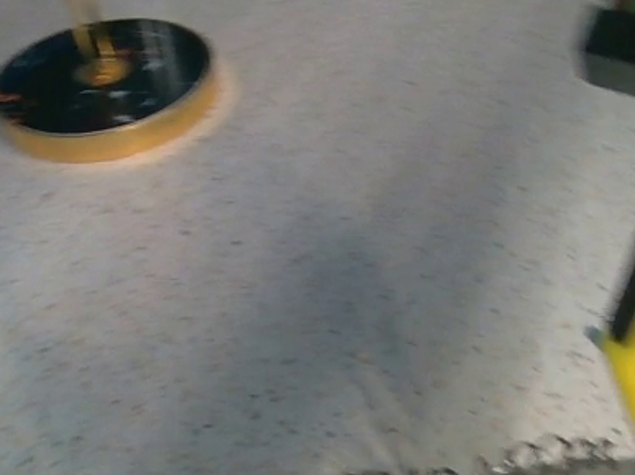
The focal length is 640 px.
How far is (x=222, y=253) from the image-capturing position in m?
0.354

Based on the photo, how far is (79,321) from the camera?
0.325 meters

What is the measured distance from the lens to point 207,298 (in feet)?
1.085

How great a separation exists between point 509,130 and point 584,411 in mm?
210

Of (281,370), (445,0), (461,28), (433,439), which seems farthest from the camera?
(445,0)

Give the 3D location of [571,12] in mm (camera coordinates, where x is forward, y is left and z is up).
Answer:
(530, -209, 185)

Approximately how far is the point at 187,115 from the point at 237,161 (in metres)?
0.053

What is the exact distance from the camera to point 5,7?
23.31 inches

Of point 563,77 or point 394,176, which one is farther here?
point 563,77

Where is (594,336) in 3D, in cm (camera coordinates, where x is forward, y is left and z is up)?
(29.6, -13.2, -4.7)

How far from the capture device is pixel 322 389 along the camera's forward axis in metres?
0.287

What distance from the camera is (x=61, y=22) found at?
0.566 metres

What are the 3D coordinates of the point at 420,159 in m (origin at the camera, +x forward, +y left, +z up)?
(0.402, -0.065, 0.048)

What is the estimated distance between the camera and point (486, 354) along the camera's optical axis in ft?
0.965

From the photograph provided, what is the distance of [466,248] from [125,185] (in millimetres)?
210

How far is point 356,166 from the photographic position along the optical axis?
401 millimetres

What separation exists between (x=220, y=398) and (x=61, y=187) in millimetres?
193

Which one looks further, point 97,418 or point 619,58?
point 97,418

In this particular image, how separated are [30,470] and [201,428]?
73 mm

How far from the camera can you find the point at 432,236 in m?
0.352

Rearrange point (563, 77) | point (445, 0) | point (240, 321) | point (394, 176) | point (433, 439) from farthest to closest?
point (445, 0), point (563, 77), point (394, 176), point (240, 321), point (433, 439)

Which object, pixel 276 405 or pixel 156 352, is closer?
pixel 276 405

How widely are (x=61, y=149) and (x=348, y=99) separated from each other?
0.192 m
